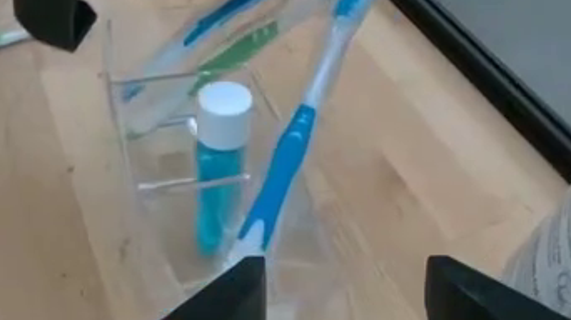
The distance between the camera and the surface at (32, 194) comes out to 29.4 cm.
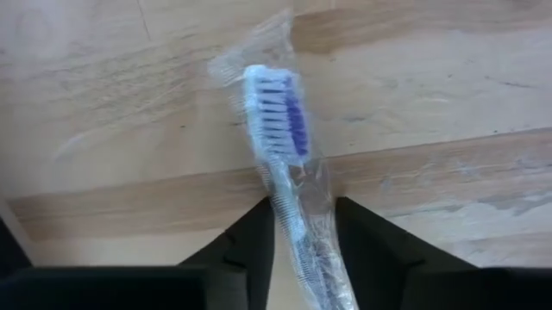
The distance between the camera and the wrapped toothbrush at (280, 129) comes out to 8.7 cm.
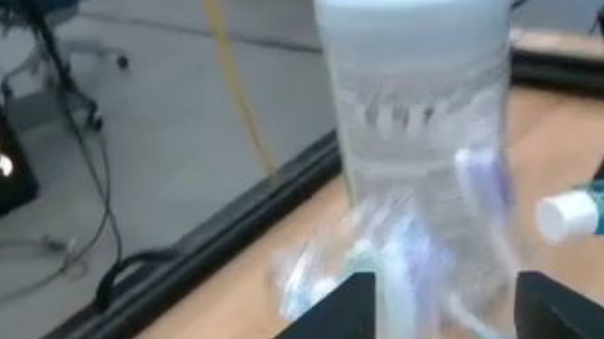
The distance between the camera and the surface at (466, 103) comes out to 28.8 cm.
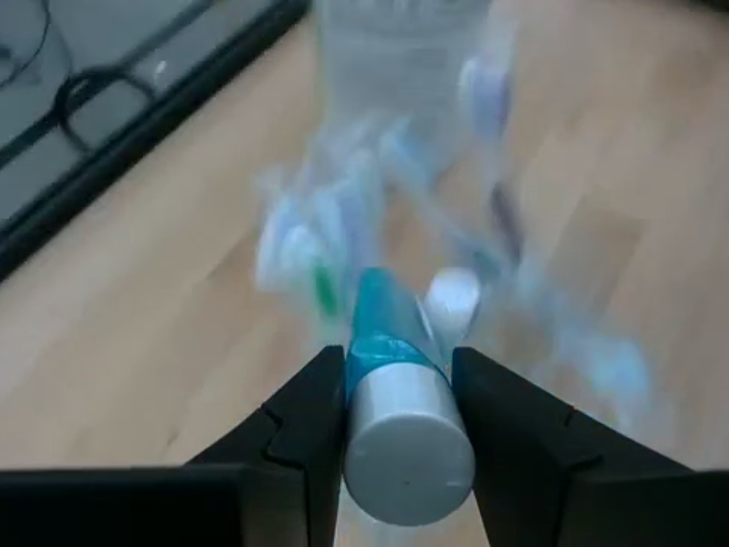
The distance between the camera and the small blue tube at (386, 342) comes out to 9.8 cm.
